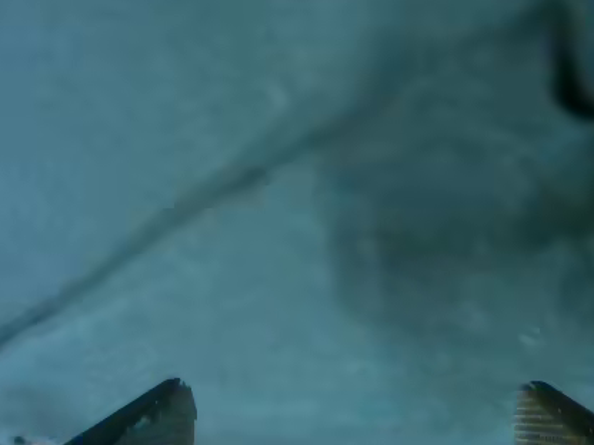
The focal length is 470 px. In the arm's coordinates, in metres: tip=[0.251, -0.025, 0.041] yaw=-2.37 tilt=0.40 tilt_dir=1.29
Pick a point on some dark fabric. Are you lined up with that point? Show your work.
Dark fabric: pixel (327, 194)
Going straight down, the gripper lands at: (416, 258)
Error right in the image ≈ -0.027 m
Error up in the image ≈ 0.015 m
Image right, in the arm's axes = (cos(yaw), sin(yaw)) = (cos(-2.37), sin(-2.37)) = (-0.717, -0.697)
Image up, in the arm's axes = (-sin(yaw), cos(yaw)) = (0.697, -0.717)
Move = error right · image right + error up · image up = -0.027 · (-0.717, -0.697) + 0.015 · (0.697, -0.717) = (0.030, 0.008) m
New position = tip + move = (0.251, -0.025) + (0.030, 0.008) = (0.281, -0.017) m
Distance to move = √(0.030² + 0.008²) = 0.031 m
Lined up (within 0.02 m)? 0.031 ≥ 0.02, so no
